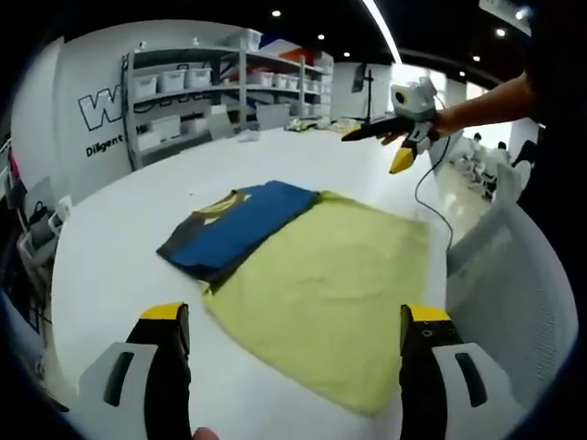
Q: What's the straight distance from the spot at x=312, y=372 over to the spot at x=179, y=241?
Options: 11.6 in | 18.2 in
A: 11.6 in
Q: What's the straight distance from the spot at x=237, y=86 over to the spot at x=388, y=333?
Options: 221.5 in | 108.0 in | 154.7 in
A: 108.0 in
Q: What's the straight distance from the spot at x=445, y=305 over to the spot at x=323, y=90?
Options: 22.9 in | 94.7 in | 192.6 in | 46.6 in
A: 192.6 in
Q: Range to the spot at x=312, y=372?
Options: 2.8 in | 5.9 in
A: 5.9 in
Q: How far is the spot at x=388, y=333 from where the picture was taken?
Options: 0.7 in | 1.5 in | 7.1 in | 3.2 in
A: 7.1 in
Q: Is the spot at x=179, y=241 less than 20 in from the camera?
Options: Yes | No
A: Yes
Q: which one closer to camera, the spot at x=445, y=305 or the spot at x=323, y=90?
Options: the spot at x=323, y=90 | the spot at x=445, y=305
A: the spot at x=445, y=305
